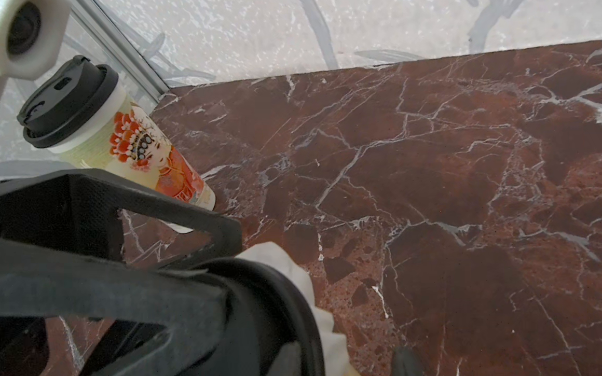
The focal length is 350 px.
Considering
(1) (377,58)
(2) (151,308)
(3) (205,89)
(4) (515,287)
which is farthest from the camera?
(3) (205,89)

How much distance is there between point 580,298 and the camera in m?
0.22

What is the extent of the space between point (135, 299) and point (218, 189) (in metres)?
0.36

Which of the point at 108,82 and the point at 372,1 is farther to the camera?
the point at 372,1

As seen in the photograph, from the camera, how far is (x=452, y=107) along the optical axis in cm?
35.4

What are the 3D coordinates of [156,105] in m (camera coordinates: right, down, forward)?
(-0.281, -0.156, 0.724)

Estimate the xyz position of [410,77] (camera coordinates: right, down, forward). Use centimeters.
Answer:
(13.7, -12.8, 41.1)

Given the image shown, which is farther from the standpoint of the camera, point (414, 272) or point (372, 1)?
point (372, 1)

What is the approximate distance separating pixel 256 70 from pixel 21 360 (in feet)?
1.69

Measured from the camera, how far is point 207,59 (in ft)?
2.05

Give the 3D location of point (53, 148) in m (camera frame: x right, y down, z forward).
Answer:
(-0.207, -0.033, 0.324)

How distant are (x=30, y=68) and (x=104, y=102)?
0.656 feet

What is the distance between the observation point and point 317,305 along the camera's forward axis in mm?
307

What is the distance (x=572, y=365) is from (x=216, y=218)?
8.94 inches

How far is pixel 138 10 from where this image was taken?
0.59 metres

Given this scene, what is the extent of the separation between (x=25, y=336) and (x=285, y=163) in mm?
307

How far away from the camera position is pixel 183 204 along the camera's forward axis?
179 millimetres

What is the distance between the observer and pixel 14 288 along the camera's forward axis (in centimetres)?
9.2

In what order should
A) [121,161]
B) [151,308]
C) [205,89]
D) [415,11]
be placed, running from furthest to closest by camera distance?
[205,89]
[415,11]
[121,161]
[151,308]

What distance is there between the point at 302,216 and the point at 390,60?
24.6cm

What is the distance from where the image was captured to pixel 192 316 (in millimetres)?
107

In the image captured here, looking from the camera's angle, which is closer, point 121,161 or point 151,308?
point 151,308

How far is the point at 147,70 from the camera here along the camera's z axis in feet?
2.29
